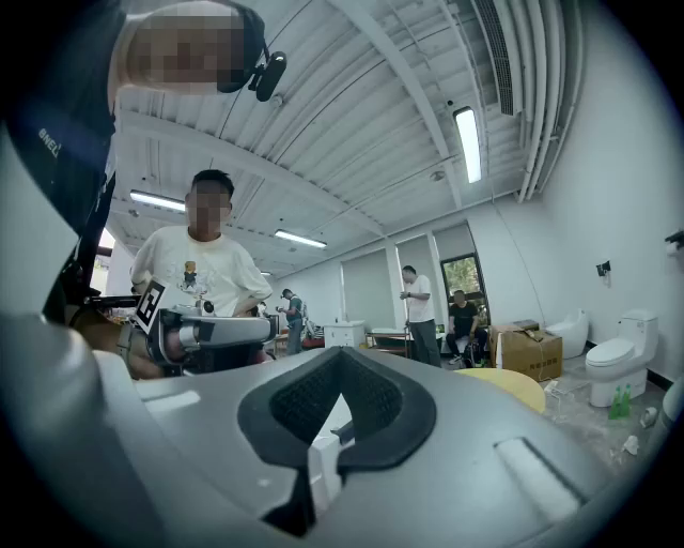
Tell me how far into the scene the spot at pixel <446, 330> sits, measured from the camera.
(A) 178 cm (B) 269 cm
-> (B)
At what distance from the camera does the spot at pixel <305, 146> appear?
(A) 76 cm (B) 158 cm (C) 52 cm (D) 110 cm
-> (B)
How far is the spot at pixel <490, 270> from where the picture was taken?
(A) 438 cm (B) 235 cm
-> (B)
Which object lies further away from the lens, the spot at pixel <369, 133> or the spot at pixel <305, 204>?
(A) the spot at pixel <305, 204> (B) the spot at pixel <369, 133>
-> (A)
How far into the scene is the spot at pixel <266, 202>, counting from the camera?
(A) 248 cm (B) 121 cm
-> (A)
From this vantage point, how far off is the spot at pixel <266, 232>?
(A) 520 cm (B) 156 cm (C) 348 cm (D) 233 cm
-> (C)
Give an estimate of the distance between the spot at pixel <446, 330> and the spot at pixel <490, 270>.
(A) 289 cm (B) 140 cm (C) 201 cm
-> (B)
